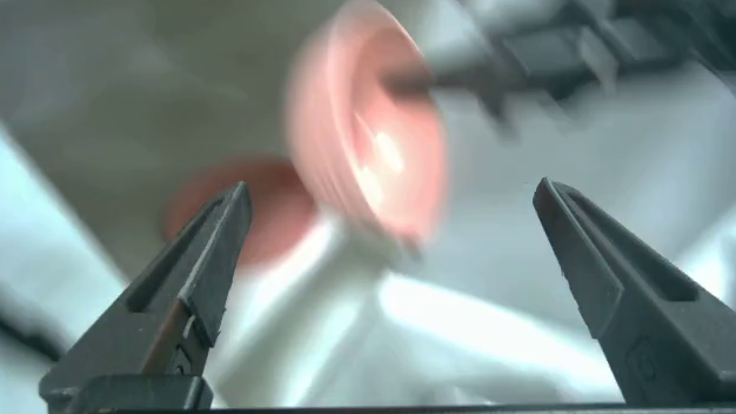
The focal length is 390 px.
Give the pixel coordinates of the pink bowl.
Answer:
(368, 135)

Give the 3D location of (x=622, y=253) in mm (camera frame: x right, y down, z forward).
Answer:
(63, 11, 96)

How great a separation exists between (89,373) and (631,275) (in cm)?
10.8

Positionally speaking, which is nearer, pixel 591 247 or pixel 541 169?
pixel 591 247

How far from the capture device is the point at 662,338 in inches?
3.02

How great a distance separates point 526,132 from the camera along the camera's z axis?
0.480 meters

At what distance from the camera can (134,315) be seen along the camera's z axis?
7.6 centimetres

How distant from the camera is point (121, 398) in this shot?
6.1cm

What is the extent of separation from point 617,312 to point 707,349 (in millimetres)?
22

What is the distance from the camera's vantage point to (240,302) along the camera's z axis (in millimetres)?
401

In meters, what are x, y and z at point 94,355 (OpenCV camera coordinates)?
(-0.048, 0.026, 0.068)

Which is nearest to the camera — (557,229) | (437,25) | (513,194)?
(557,229)

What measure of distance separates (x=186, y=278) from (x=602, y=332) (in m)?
0.101

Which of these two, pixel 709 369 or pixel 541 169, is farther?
pixel 541 169

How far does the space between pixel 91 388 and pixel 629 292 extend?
106mm

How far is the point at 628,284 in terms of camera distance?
0.285ft

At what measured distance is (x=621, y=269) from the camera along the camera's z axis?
0.090 metres

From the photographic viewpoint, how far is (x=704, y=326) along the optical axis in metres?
0.073
